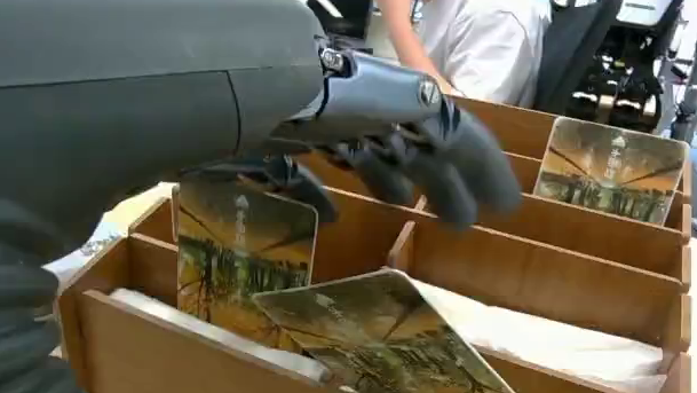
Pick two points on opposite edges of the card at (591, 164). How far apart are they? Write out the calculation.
Real size ≈ 5.2 cm
Edges: (545, 153), (676, 185)
Apparent size = √((676 - 545)² + (185 - 153)²) = 135 px
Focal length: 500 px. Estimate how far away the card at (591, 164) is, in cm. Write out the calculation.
Depth = focal length · real size / apparent size = 500 · 5.2 / 135 = 19.3 cm
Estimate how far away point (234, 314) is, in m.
0.173
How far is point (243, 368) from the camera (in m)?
0.150
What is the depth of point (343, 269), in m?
0.205
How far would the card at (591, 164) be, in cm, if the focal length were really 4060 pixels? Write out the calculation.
Depth = focal length · real size / apparent size = 4060 · 5.2 / 135 = 156.4 cm
